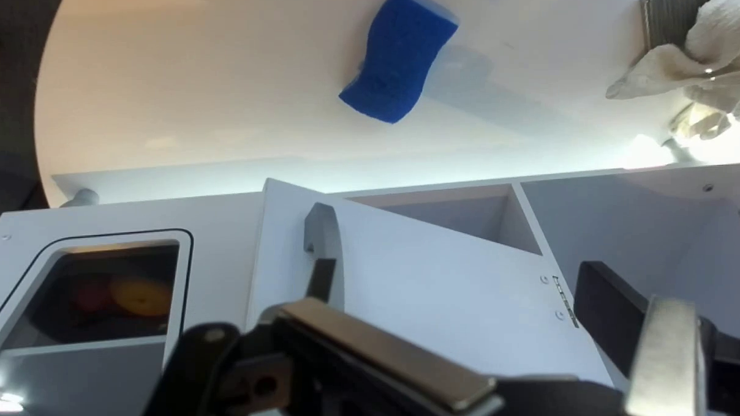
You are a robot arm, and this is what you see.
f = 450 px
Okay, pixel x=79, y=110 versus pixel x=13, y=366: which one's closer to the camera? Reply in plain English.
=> Pixel x=13, y=366, I think.
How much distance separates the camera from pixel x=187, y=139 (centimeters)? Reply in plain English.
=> Somewhere near 47.1 centimeters.
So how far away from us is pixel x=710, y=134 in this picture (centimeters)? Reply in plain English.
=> I'd say 47.7 centimeters.
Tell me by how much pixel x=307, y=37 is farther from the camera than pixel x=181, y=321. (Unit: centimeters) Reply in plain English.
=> I'd say 6.1 centimeters.
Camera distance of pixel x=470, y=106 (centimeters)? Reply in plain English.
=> Around 47.1 centimeters.
